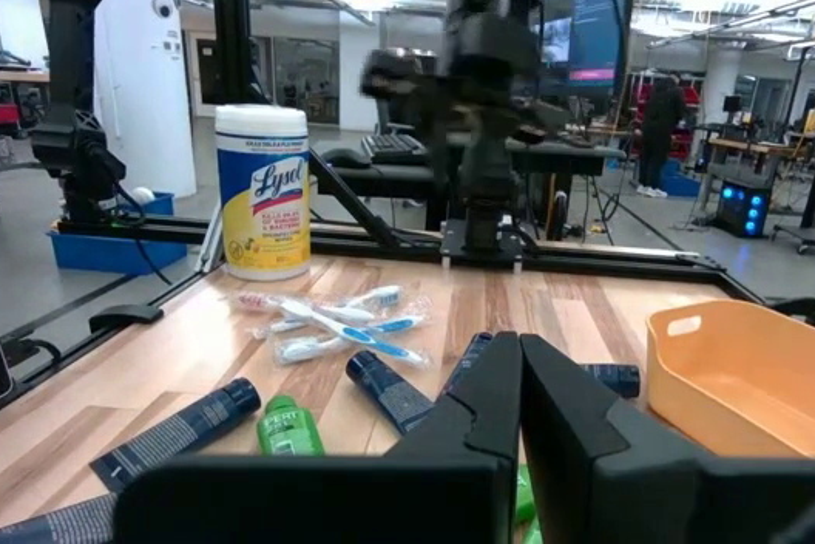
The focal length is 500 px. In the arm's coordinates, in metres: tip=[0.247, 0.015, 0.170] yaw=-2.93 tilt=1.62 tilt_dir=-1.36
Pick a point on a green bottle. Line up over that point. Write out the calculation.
Green bottle: pixel (287, 427)
Where the gripper would land: below the image
Gap right in the image ≈ -0.122 m
Gap up in the image ≈ 0.192 m
Image right, in the arm's axes = (cos(yaw), sin(yaw)) = (cos(-2.93), sin(-2.93)) = (-0.978, -0.210)
Image up, in the arm's axes = (-sin(yaw), cos(yaw)) = (0.210, -0.978)
Move = gap right × image right + gap up × image up = -0.122 × (-0.978, -0.210) + 0.192 × (0.210, -0.978) = (0.160, -0.162) m
Target = tip + move = (0.247, 0.015) + (0.160, -0.162) = (0.407, -0.147) m
Distance to move = √(0.160² + (-0.162)²) = 0.228 m
Lined up before the move (within 0.02 m)? 0.228 ≥ 0.02, so no
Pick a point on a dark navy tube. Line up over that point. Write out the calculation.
Dark navy tube: pixel (209, 419)
Where the gripper would land: below the image
Gap right in the image ≈ -0.182 m
Gap up in the image ≈ 0.204 m
Image right, in the arm's axes = (cos(yaw), sin(yaw)) = (cos(-2.93), sin(-2.93)) = (-0.978, -0.210)
Image up, in the arm's axes = (-sin(yaw), cos(yaw)) = (0.210, -0.978)
Move = gap right × image right + gap up × image up = -0.182 × (-0.978, -0.210) + 0.204 × (0.210, -0.978) = (0.221, -0.161) m
Target = tip + move = (0.247, 0.015) + (0.221, -0.161) = (0.468, -0.146) m
Distance to move = √(0.221² + (-0.161)²) = 0.273 m
Lined up before the move (within 0.02 m)? 0.273 ≥ 0.02, so no
